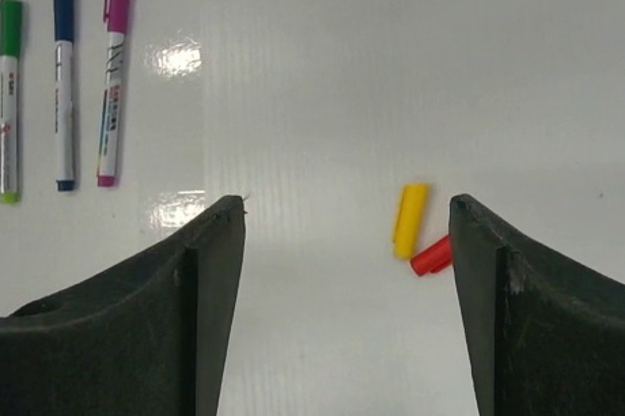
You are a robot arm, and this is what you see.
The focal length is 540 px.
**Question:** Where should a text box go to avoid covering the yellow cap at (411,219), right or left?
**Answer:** Left

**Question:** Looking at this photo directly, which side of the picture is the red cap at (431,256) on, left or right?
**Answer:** Right

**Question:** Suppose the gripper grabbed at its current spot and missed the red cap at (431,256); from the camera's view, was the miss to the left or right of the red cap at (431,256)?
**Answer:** Left

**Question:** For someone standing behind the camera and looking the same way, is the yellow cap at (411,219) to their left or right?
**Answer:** Right

